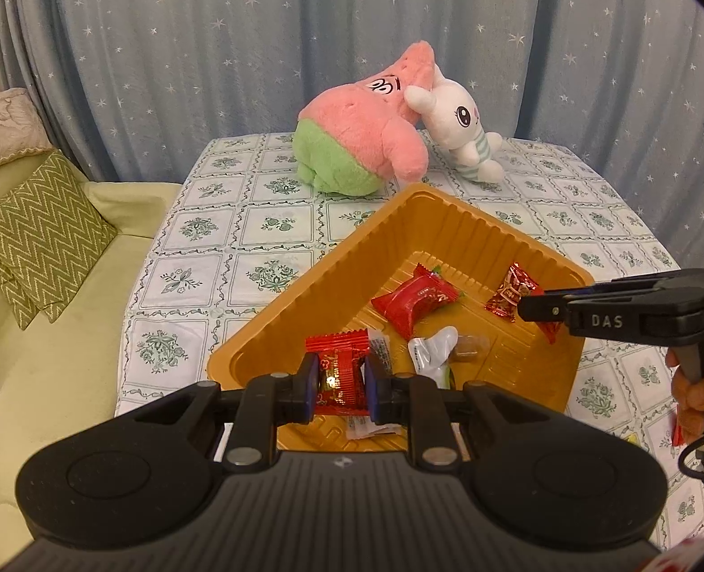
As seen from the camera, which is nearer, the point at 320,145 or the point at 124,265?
the point at 320,145

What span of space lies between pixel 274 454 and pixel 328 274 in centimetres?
19.6

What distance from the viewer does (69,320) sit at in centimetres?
65.4

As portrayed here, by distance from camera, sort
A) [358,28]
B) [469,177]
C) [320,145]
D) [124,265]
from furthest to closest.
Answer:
[124,265] → [358,28] → [469,177] → [320,145]

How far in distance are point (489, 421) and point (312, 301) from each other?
191 mm

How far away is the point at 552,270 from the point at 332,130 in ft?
0.927

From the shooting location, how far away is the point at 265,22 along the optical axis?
0.541 m

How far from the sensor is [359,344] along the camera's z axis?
0.155 m

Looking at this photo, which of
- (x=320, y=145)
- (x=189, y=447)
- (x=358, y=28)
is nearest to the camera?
(x=189, y=447)

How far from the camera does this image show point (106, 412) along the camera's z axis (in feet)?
1.698

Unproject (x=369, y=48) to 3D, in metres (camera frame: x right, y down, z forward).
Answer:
(0.041, -0.495, 0.570)

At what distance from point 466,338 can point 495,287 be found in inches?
3.18

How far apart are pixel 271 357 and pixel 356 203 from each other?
0.252 meters

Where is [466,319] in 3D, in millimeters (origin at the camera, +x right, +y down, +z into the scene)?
(109, 32, 305)

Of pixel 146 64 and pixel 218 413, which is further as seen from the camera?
pixel 146 64

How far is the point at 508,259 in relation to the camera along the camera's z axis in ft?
0.992

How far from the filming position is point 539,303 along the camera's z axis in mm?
206

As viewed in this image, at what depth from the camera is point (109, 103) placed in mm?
709

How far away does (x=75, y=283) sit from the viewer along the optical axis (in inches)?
28.16

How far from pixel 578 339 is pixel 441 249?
0.564 feet

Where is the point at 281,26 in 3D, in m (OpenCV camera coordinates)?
(-0.150, -0.566, 0.556)

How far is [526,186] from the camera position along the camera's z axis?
0.475 m

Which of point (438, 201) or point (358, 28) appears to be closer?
point (438, 201)
